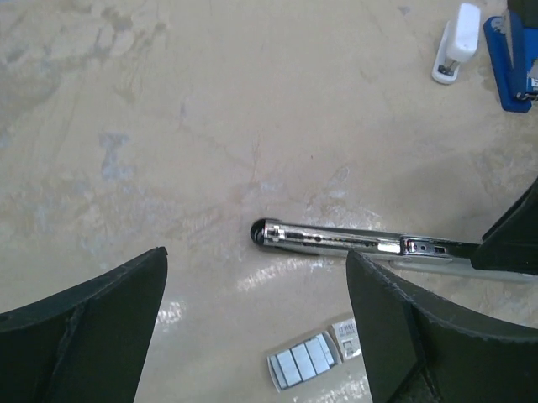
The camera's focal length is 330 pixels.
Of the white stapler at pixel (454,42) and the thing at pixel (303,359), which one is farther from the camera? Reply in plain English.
Of the thing at pixel (303,359) and the white stapler at pixel (454,42), the camera is farther from the white stapler.
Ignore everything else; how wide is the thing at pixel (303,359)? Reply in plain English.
The width of the thing at pixel (303,359) is 28 millimeters.
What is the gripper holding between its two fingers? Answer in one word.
Nothing
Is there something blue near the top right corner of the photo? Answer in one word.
Yes
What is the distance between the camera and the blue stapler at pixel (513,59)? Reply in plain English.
From the viewpoint of this photo, the blue stapler at pixel (513,59) is 389 millimeters away.
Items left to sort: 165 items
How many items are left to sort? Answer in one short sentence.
There are 165 items left to sort.
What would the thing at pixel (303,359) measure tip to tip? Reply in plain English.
Tip to tip, the thing at pixel (303,359) measures about 61 millimeters.
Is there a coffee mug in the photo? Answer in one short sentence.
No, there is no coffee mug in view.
